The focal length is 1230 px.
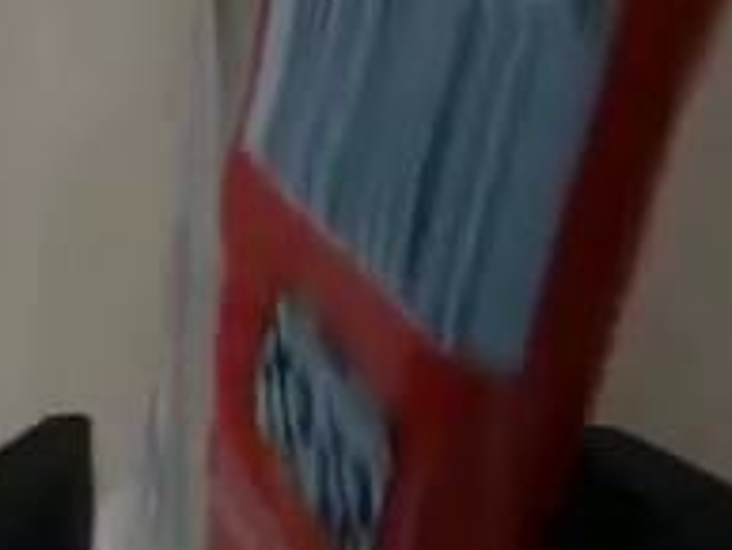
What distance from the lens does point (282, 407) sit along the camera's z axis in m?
0.10

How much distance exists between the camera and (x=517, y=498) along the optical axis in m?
0.09

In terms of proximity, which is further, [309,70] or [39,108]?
[39,108]

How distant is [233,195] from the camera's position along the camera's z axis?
0.10 m

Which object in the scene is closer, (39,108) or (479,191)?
(479,191)

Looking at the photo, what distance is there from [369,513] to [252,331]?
0.059 feet

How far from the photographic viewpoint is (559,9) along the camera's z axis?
7.7 cm

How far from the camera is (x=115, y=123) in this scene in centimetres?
19.5

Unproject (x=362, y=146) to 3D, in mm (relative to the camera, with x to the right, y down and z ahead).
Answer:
(-1, -9, 90)

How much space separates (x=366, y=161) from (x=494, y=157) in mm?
12

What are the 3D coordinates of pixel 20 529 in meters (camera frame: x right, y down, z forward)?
(-0.023, 0.017, 0.078)

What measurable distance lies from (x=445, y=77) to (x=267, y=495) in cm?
3.9

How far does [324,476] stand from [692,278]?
3.55 inches

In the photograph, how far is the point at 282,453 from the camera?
100mm

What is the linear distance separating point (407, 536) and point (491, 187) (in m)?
0.03

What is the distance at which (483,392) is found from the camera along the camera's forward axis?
8.7 cm

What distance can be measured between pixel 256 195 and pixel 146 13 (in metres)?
0.11

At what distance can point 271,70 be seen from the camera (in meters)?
0.10

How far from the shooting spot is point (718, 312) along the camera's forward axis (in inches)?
6.72

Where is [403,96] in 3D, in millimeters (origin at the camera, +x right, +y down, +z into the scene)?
(2, -12, 87)
